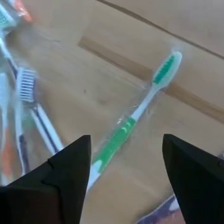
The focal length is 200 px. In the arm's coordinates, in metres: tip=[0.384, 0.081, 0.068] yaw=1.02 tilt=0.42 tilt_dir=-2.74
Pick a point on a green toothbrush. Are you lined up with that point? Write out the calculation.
Green toothbrush: pixel (135, 121)
Spot straight below the gripper: (152, 122)
Error right in the image ≈ -0.015 m
Error up in the image ≈ 0.000 m
Image right, in the arm's axes = (cos(yaw), sin(yaw)) = (cos(1.02), sin(1.02)) = (0.523, 0.852)
Image up, in the arm's axes = (-sin(yaw), cos(yaw)) = (-0.852, 0.523)
Move = error right · image right + error up · image up = -0.015 · (0.523, 0.852) + 0.000 · (-0.852, 0.523) = (-0.008, -0.013) m
Goal = tip + move = (0.384, 0.081) + (-0.008, -0.013) = (0.376, 0.068) m
Length of the move = √((-0.008)² + (-0.013)²) = 0.015 m
Lined up (within 0.02 m)? 0.015 < 0.02, so yes
